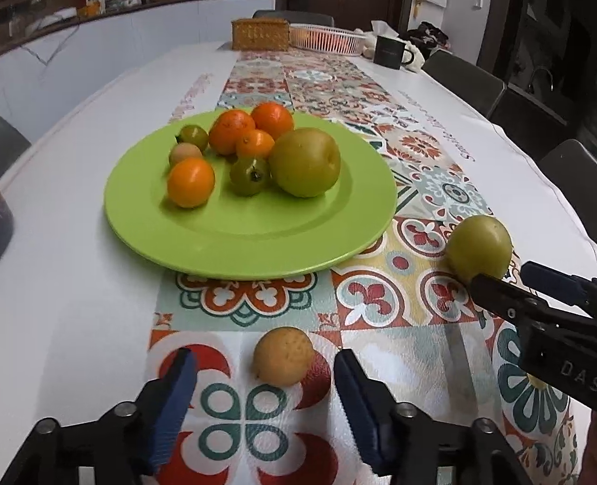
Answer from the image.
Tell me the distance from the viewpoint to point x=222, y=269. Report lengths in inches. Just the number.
5.4
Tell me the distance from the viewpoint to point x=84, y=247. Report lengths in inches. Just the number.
6.4
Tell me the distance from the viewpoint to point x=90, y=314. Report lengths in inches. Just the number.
5.2
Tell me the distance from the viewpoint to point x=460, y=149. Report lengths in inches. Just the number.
13.8
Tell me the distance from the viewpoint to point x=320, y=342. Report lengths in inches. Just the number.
5.5
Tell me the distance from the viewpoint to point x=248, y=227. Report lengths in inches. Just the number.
7.1
